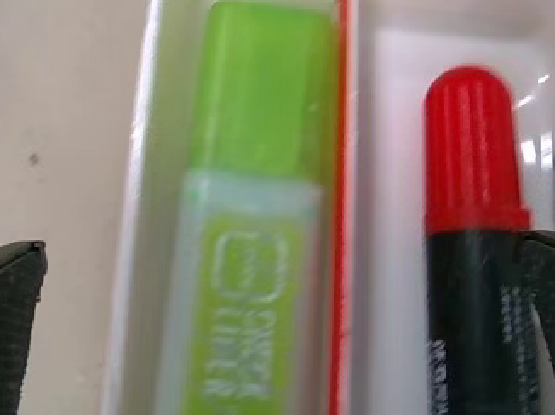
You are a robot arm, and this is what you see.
How far is point x=499, y=407 from me, looking through this camera? Give it in mm. Just the number. Answer: 128
How far is point x=257, y=170 from me, looking through this camera? Give it in mm. Just the number. Answer: 137
How far is point x=360, y=368 from me, looking through this camera? Give it in mm. Just the number. Answer: 137
How far is point x=249, y=403 from me, looking through this camera? Give it in mm. Just the number. Answer: 129
